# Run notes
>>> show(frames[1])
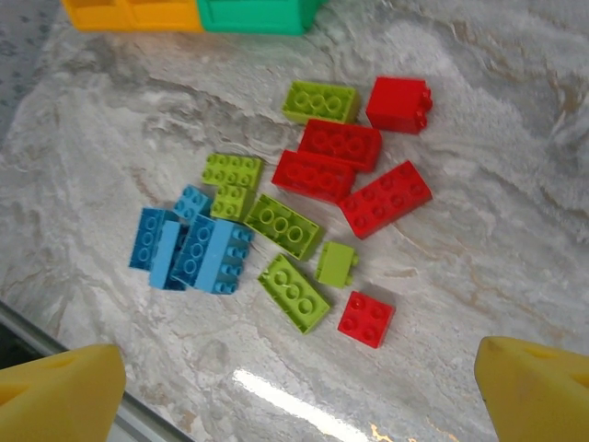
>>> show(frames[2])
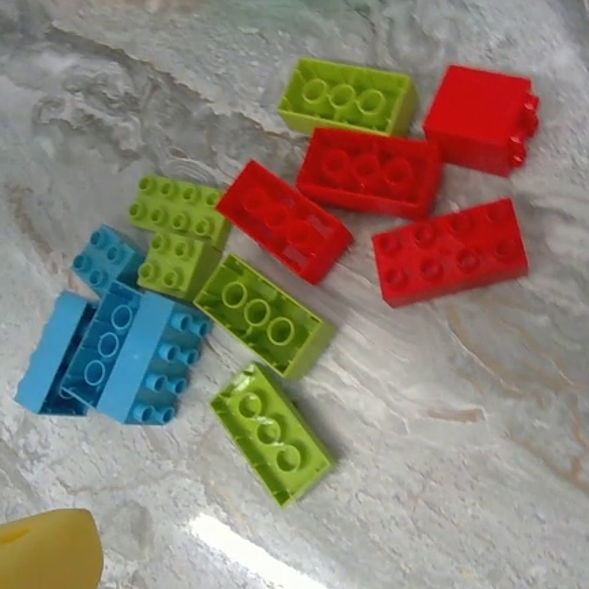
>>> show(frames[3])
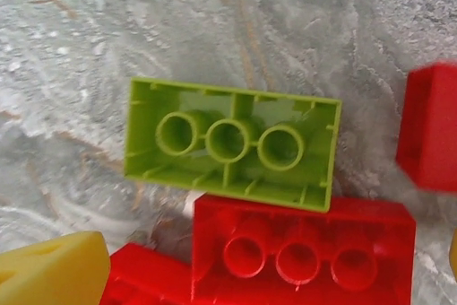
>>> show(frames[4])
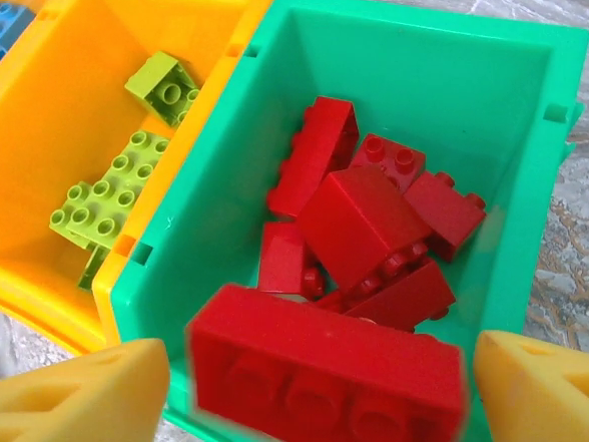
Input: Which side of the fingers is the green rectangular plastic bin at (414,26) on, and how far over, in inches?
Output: Right by 1.4 inches.
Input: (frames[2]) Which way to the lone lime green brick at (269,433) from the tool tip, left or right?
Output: Left.
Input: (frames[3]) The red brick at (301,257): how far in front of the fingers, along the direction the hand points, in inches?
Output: Approximately 0.2 inches.
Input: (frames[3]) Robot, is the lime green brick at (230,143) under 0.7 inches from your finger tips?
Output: No.
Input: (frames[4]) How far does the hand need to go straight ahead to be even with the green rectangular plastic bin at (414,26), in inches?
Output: Approximately 3.5 inches.
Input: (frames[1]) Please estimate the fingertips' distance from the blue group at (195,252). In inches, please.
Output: Approximately 10.2 inches.
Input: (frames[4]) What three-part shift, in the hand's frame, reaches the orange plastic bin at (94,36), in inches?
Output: Left by 4.8 inches; up by 2.6 inches; forward by 6.5 inches.
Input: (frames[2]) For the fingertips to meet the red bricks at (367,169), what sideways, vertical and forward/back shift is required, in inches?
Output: Right by 0.2 inches; up by 1.3 inches; forward by 7.6 inches.
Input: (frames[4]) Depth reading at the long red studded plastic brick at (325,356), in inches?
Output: Approximately 3.1 inches.
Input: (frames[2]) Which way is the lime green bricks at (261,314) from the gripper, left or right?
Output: Left.
